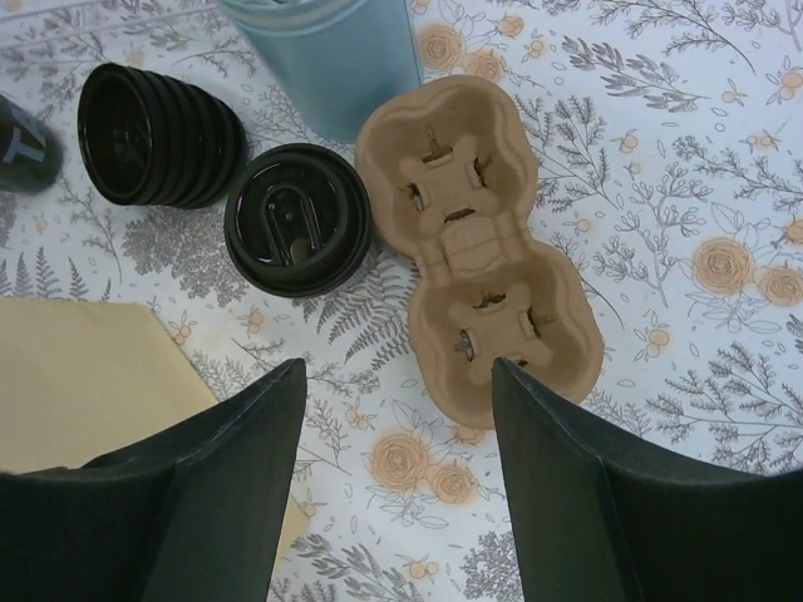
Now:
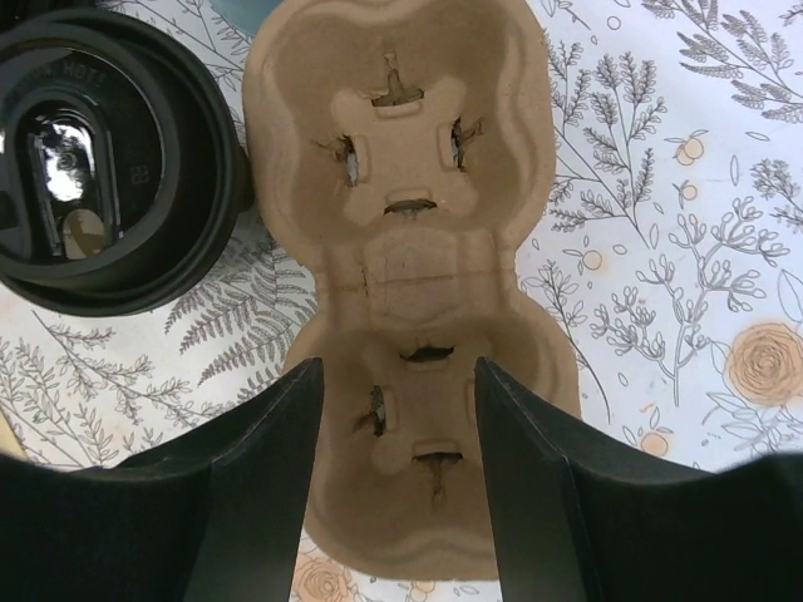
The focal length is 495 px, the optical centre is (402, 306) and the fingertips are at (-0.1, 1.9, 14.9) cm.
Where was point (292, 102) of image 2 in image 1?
[384, 168]
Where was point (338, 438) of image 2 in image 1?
[447, 352]
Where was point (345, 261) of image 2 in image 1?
[430, 249]
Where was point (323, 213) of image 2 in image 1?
[410, 227]
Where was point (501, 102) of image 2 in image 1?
[498, 140]
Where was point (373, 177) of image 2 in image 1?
[432, 203]
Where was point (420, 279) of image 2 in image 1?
[476, 245]
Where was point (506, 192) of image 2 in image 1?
[513, 190]
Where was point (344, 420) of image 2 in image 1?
[448, 343]
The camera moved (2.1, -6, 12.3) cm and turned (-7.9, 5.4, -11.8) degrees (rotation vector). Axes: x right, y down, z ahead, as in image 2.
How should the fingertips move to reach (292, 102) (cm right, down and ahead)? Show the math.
Same point in image 1: (384, 168)
Lens distortion: small
Corrected for the turn = (384, 168) rotated by (7.9, -5.4, 11.8) degrees = (373, 85)
Shift in x = 373 - 292 = 81 px
Pixels from centre = 373 - 402 = -29 px
Depth = (focal length * move right - pixels from centre * move ahead) / shift = (495 * 2.1 - (-29) * 12.3) / 81 = (1039.5 - (-356.7)) / 81 = 1396.2 / 81 = 17.2 cm
Right of the camera = (x - centre x) * depth / focal length = (292 - 402) * 17.2 / 495 = -3.8 cm
Down from the camera = (y - centre y) * depth / focal length = (102 - 306) * 17.2 / 495 = -7.1 cm
Offset = (right, down, depth) - fingertips = (-3.8, -7.1, 17.2) - (-0.1, 1.9, 14.9) = (-3.7, -9.0, 2.3) cm
Between the fingers? no
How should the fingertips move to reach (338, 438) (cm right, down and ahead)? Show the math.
Same point in image 1: (447, 352)
Lens distortion: small
Corrected for the turn = (447, 352) rotated by (7.9, -5.4, 11.8) degrees = (397, 287)
Shift in y = 287 - 438 = -151 px
Pixels from centre = 287 - 306 = -19 px
Depth = (focal length * move down - pixels from centre * move ahead) / shift = (495 * (-6) - (-19) * 12.3) / (-151) = (-2970 - (-233.7)) / (-151) = -2736.3 / (-151) = 18.1 cm
Right of the camera = (x - centre x) * depth / focal length = (338 - 402) * 18.1 / 495 = -2.3 cm
Down from the camera = (y - centre y) * depth / focal length = (438 - 306) * 18.1 / 495 = 4.8 cm
Offset = (right, down, depth) - fingertips = (-2.3, 4.8, 18.1) - (-0.1, 1.9, 14.9) = (-2.2, 2.9, 3.2) cm
Between the fingers? no
